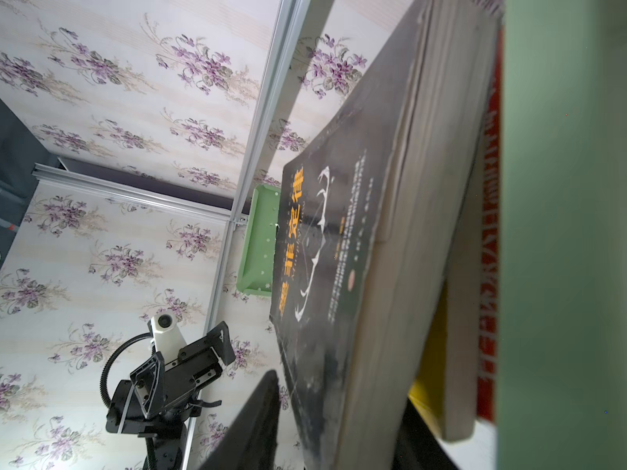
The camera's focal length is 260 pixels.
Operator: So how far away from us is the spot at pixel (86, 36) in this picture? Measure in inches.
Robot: 18.1 in
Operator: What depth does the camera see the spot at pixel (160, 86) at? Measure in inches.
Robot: 21.2 in
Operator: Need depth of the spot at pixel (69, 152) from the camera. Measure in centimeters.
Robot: 82.4 cm
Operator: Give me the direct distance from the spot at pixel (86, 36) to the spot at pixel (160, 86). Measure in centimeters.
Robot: 11.8 cm
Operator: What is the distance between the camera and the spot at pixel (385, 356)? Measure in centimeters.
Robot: 6.4 cm
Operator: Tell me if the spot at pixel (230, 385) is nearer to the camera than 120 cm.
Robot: yes
